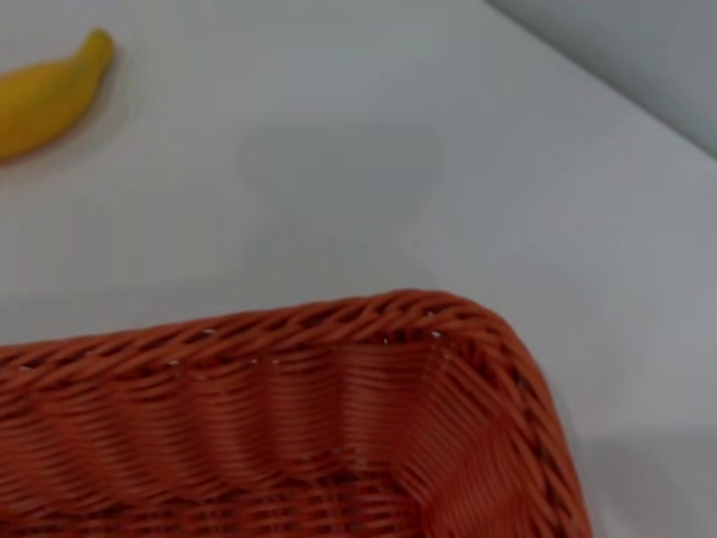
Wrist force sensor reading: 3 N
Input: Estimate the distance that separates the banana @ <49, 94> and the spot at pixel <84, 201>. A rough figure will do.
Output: Around 63 millimeters.
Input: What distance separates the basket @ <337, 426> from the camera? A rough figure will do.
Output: Around 271 millimeters.
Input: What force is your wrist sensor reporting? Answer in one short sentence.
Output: My wrist force sensor is reporting 3 N.
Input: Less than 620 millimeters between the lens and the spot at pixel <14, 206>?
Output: Yes.
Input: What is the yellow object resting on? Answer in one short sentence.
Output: The yellow object is resting on a white surface.
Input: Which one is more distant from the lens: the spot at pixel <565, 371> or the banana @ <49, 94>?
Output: The banana @ <49, 94>.
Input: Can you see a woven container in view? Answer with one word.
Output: Yes
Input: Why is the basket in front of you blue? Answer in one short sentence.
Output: The basket isn't blue; it is a reddish-orange colour.
